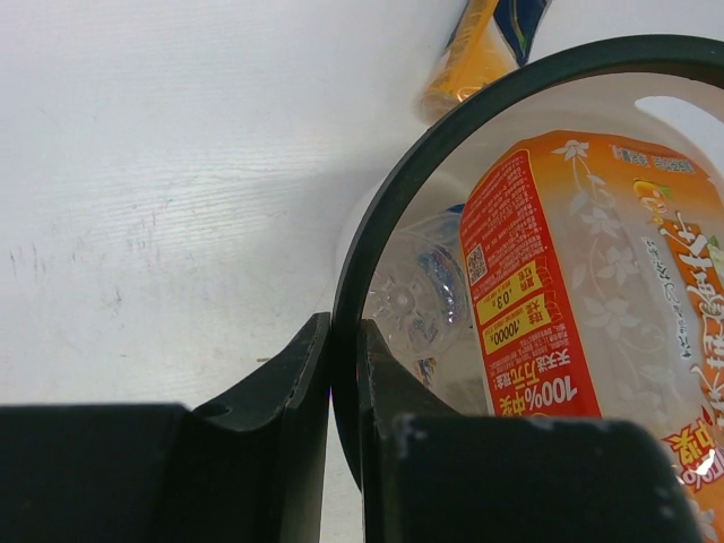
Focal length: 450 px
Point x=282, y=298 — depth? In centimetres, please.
37.2 cm, roughly.
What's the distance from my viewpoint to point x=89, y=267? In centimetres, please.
Approximately 34.1 cm.
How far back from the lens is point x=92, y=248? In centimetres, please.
Around 33.9 cm.
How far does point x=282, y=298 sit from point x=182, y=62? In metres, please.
~0.195 m
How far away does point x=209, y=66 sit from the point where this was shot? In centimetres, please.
I'd say 33.5 cm.
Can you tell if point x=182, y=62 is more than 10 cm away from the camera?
Yes.
